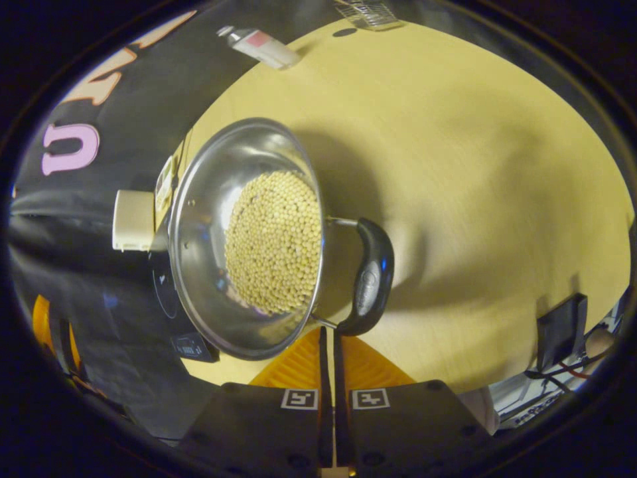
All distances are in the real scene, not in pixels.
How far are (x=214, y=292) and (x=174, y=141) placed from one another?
603 millimetres

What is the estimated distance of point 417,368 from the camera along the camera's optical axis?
15.7 centimetres

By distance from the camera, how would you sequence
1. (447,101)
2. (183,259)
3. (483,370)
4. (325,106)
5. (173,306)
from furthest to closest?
1. (173,306)
2. (183,259)
3. (325,106)
4. (447,101)
5. (483,370)

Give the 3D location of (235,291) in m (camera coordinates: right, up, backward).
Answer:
(-0.116, -0.082, -0.273)

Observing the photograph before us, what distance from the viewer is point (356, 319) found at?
0.333 feet

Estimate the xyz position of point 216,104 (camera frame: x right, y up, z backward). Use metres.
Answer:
(-0.286, 0.422, -0.425)

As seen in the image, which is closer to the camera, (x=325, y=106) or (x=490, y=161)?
(x=490, y=161)

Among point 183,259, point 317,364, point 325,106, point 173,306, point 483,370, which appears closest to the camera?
point 317,364

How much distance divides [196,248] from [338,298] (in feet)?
0.70

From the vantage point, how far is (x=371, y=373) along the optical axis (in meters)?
0.08

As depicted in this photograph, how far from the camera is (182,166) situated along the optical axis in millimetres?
477

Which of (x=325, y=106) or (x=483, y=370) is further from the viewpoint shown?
(x=325, y=106)

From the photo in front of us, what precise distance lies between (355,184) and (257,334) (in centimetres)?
21.2

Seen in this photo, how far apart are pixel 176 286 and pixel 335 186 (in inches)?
10.28

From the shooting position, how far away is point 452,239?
0.15 m

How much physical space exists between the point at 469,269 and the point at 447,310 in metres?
0.04

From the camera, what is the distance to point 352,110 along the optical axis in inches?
8.13

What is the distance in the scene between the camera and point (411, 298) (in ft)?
0.56

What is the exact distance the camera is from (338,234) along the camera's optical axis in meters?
0.20

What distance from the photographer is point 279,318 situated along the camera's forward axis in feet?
0.76

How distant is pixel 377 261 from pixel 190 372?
872 millimetres

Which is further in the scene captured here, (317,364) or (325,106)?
(325,106)

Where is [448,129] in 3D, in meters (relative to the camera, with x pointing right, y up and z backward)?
(0.122, 0.121, -0.150)
